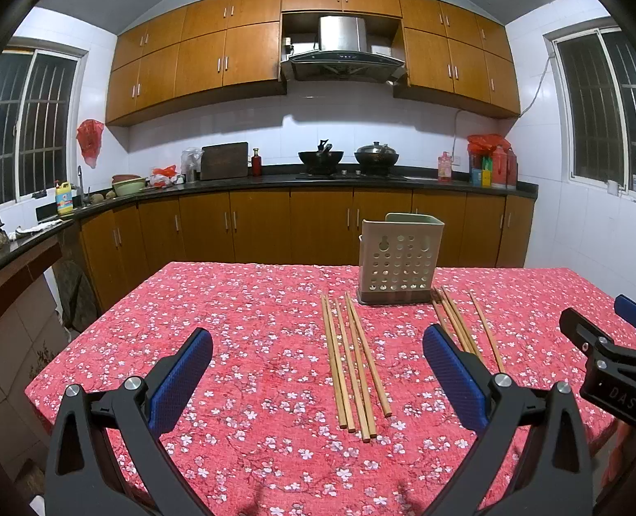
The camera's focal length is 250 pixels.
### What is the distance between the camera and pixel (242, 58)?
The camera is 130.7 centimetres from pixel (242, 58).

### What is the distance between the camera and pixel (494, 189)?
The camera is 146.6 centimetres from pixel (494, 189).

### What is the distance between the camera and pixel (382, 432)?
The camera is 19.1 centimetres from pixel (382, 432).

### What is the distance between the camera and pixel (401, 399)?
The camera is 22.8 centimetres from pixel (401, 399).

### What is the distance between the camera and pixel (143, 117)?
The camera is 160.9 centimetres from pixel (143, 117).

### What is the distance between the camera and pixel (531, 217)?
The camera is 150.0 centimetres from pixel (531, 217).

